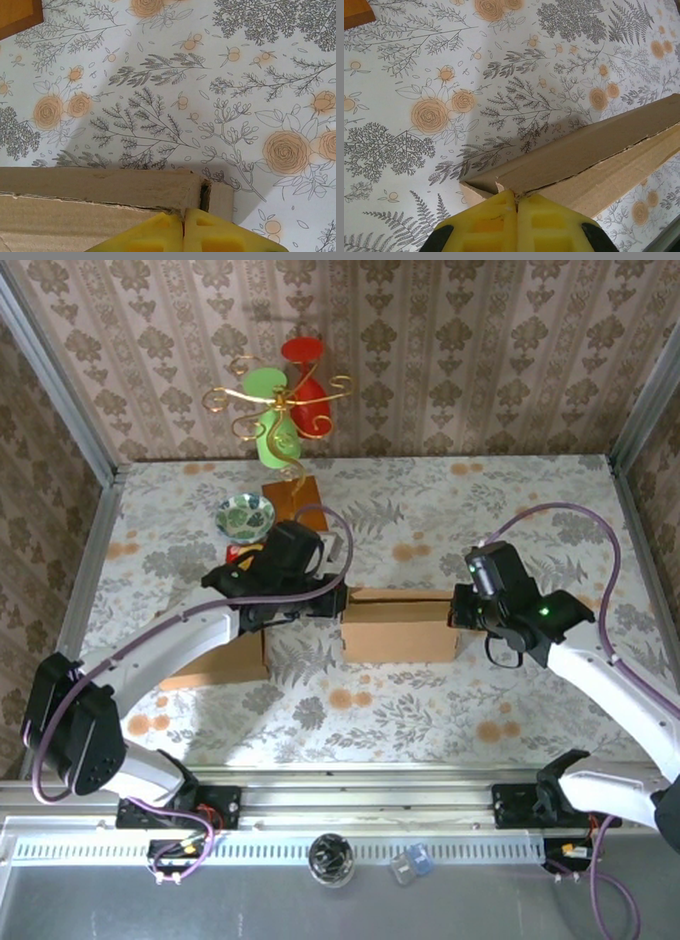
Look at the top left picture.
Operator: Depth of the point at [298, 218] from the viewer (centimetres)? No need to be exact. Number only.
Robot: 22
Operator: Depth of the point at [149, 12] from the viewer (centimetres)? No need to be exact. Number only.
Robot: 30
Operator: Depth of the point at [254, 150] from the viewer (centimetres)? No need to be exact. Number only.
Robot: 24
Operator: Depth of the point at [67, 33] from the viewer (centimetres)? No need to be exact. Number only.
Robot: 33
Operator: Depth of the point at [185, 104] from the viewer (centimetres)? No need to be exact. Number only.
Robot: 27
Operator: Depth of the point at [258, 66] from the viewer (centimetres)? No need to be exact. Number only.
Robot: 25
